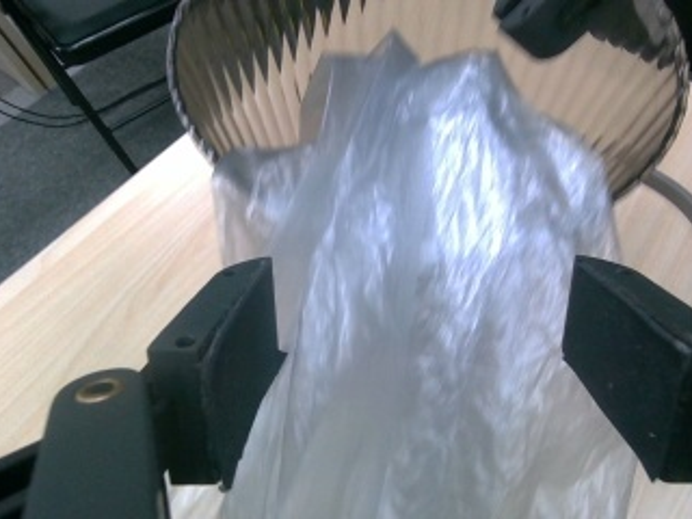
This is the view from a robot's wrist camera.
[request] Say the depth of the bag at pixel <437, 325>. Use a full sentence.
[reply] From the lens, the bag at pixel <437, 325> is about 4.7 in away.
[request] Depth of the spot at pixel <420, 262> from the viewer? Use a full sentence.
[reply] From the look of it, the spot at pixel <420, 262> is 5.0 in from the camera.
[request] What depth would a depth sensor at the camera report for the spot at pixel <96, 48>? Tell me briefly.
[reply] The depth at the spot at pixel <96, 48> is 39.2 in.
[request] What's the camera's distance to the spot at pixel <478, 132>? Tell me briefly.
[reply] The spot at pixel <478, 132> sits 5.7 in from the camera.
